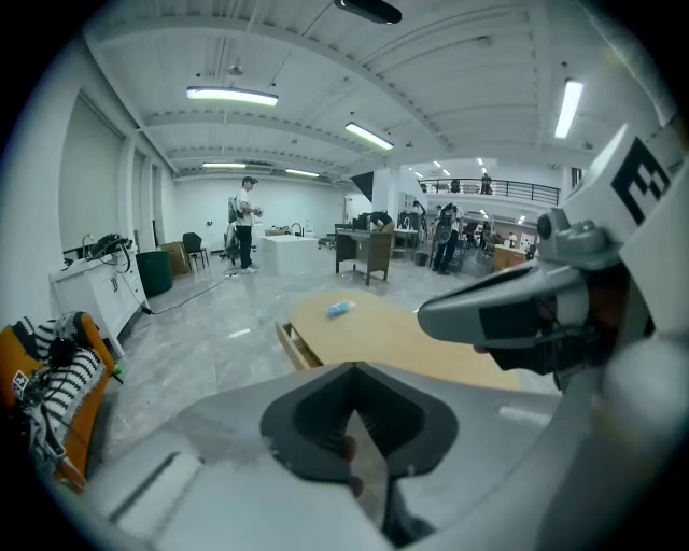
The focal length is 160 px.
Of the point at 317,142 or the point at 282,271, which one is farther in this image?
the point at 317,142

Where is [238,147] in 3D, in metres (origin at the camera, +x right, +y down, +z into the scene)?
(-2.805, -3.365, 2.900)

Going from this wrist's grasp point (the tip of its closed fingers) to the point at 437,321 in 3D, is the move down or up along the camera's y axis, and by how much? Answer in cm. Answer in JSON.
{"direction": "up", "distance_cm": 2.4}

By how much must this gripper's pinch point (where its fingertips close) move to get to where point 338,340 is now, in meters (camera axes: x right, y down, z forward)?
(-0.051, 0.153, 0.447)

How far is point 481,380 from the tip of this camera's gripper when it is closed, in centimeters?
53.0

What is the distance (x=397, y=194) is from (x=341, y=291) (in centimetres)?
412.5

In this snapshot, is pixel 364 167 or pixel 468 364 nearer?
pixel 468 364

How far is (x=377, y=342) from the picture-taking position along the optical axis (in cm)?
55.2

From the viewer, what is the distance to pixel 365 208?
574.3 centimetres

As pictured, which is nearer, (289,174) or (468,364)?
(468,364)

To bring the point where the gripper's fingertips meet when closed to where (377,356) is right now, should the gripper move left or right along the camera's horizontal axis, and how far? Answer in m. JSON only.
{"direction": "right", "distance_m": 0.076}

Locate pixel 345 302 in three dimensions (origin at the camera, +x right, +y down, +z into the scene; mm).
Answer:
(-28, 98, 768)

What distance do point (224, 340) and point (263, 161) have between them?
17.074 feet

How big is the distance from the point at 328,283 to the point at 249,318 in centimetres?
119.8

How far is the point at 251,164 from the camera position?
3641mm

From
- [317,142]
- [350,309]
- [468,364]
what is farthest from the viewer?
[317,142]

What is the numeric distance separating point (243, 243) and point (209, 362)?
2.47 m

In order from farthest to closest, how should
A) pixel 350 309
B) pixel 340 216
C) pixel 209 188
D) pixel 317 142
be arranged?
pixel 340 216 > pixel 209 188 > pixel 317 142 > pixel 350 309

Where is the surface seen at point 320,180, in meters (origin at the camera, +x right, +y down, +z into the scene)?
(-1.082, -3.622, 5.169)

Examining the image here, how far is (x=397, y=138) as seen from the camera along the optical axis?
106.89 inches

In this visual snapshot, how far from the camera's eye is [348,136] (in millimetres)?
2834

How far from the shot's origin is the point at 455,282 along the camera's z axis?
258.3 cm

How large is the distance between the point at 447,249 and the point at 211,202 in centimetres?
648.0

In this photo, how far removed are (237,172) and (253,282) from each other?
4.21m

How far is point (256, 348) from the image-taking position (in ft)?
3.42

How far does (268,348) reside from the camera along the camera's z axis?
3.468 feet

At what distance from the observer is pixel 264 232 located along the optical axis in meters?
5.09
